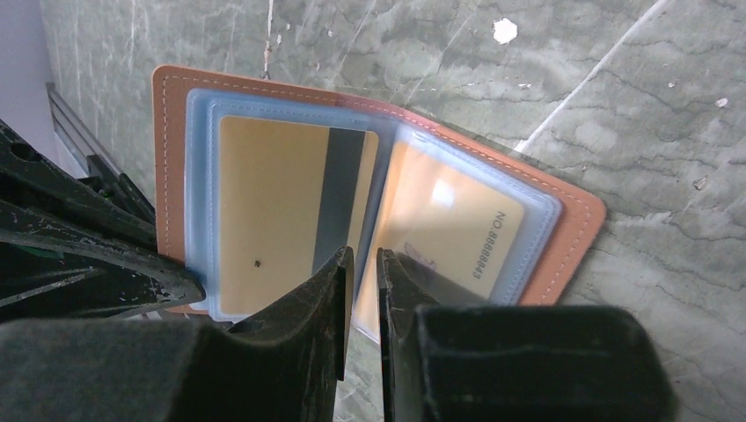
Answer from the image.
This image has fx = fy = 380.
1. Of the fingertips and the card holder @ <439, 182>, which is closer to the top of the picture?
The card holder @ <439, 182>
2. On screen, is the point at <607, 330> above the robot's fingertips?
No
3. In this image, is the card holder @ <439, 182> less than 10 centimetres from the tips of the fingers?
Yes
